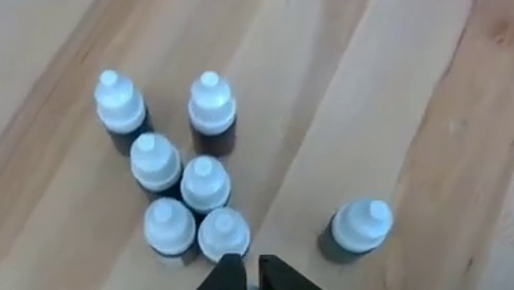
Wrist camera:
Operator: width of the cap at (211, 102)? [m]
Robot: 0.017 metres.
Operator: Need depth of the cap at (211, 102) from the camera. [m]
Robot: 0.155 metres.
